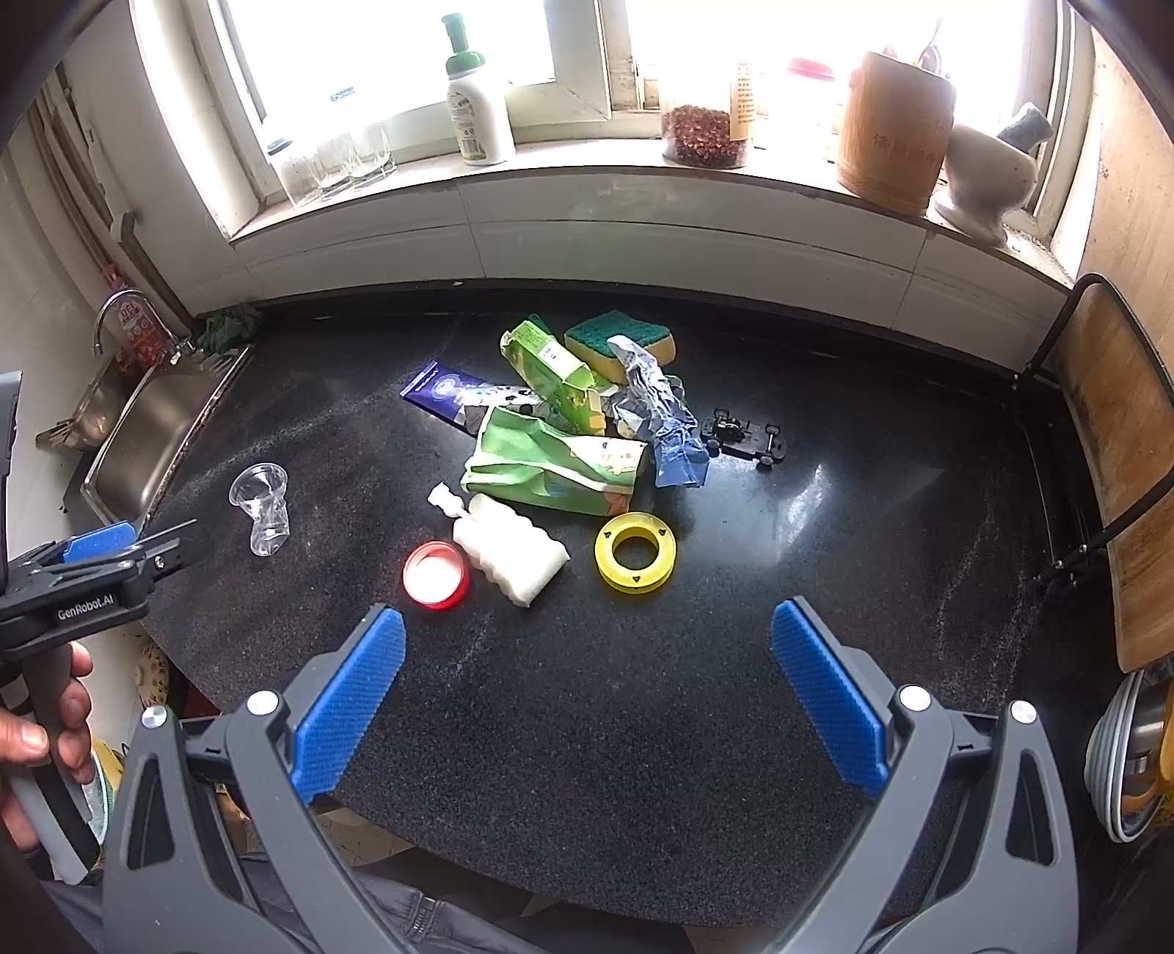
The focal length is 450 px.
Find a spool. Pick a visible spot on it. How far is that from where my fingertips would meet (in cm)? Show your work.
Where the fingertips would meet: at (594, 604), depth ~ 12.9 cm
Spool: at (621, 528), depth ~ 31.8 cm
Forward = object depth - fingertip depth = 31.8 - 12.9 = 18.9 cm
Right of the fingertips ~ 2.1 cm
Down from the fingertips ~ -0.3 cm
Straight-line distance = sqrt(forward**2 + right**2 + down**2) = sqrt(18.9**2 + 2.1**2 + (-0.3)**2) = 19.0 cm
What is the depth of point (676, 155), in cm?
30.3
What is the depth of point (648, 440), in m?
0.336
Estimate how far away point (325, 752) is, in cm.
6.5
